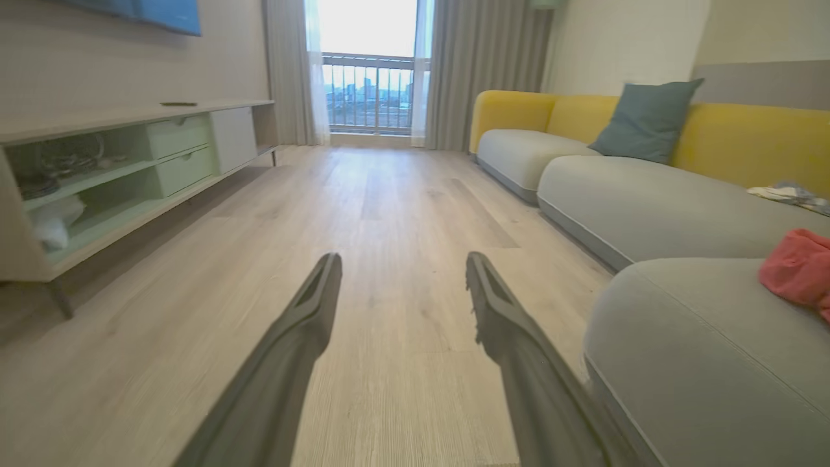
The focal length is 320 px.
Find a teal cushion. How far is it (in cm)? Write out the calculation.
Pixel: (640, 133)
Edge pixels: (619, 101), (681, 129)
Apparent size = sqrt((681 - 619)^2 + (129 - 101)^2) = 68 px
True size ≈ 36.9 cm
Distance from the camera = focal length * true size / apparent size = 320 * 36.9 / 68 = 173.6 cm
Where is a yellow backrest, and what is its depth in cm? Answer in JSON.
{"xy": [747, 144], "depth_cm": 121.0}
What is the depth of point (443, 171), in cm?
265.8
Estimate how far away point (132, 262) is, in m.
1.137
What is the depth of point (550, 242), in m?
1.470
